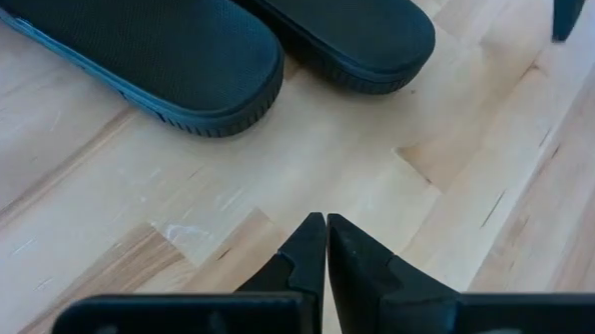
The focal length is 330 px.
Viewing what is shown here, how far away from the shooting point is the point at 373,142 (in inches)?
8.92

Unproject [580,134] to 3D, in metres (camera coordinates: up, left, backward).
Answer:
(0.027, -0.231, -0.263)

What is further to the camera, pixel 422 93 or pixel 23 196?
pixel 422 93

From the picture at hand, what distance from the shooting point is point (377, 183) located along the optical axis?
218 mm

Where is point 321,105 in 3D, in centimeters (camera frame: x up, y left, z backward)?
(4.3, -1.7, -22.8)

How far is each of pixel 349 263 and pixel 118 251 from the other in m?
0.15

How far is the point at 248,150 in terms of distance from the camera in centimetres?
20.9

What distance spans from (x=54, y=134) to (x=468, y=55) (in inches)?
11.99

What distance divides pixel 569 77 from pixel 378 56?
0.648ft

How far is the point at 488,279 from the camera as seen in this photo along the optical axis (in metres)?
0.21

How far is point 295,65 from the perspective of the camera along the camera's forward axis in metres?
0.23

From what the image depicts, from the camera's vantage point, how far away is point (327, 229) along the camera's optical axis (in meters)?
0.09

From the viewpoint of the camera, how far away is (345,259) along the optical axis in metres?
0.08

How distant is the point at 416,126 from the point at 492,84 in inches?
3.33

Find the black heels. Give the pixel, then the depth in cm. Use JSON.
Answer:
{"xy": [224, 57], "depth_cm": 19.2}

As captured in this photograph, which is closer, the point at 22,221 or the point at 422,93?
the point at 22,221

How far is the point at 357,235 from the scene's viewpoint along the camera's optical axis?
0.09 metres
